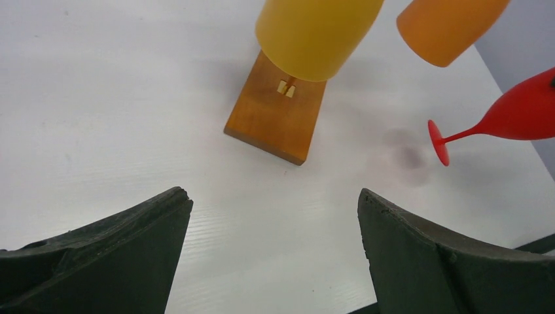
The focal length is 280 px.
[request] please estimate depth for point [160, 177]
Roughly is fine.
[reply] 338 millimetres
[request] Point [299, 176] closer than 800 millimetres to the lens?
[reply] yes
[request] how far away is point [303, 169] from point [249, 155]
Roughly is fine.
[reply] 81 millimetres
[request] farther from camera: point [303, 169] or point [422, 269]?
[reply] point [303, 169]
[request] Roughly how far is point [68, 205] from point [299, 176] in the actual scene? Roughly is fine.
[reply] 274 millimetres
[request] Depth to point [249, 155], please. Roughly is fine.
[reply] 391 millimetres
[request] Can you estimate how far point [160, 177] is from point [19, 142]? Roughly is fine.
[reply] 146 millimetres
